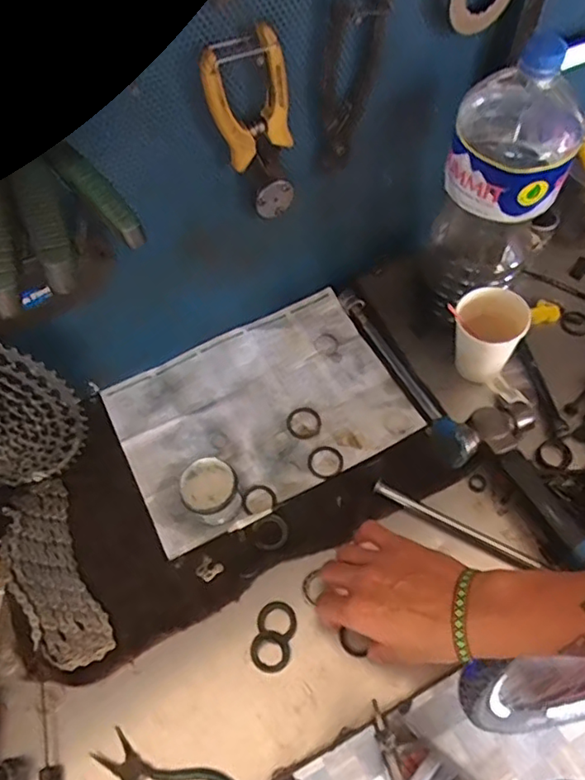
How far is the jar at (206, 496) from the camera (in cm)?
56.5
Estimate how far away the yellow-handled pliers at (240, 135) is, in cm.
47.5
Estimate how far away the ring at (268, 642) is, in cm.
51.6
